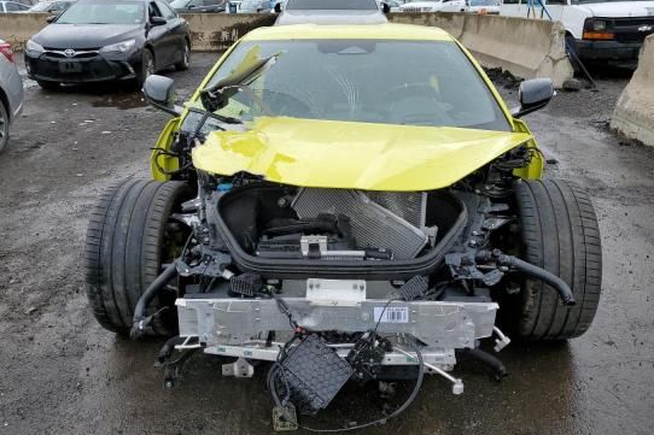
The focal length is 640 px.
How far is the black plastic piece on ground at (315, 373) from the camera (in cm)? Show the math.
Endpoints: (287, 348), (336, 396)
Actual size ~ 27.7 cm
Size in pixels = sqrt((336 - 287)**2 + (396 - 348)**2) = 69 px
Distance = focal length * actual size / size in pixels = 640 * 27.7 / 69 = 256.9 cm
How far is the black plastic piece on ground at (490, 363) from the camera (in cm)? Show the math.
Endpoints: (474, 348), (504, 377)
Actual size ~ 20.5 cm
Size in pixels = sqrt((504 - 474)**2 + (377 - 348)**2) = 42 px
Distance = focal length * actual size / size in pixels = 640 * 20.5 / 42 = 312.4 cm
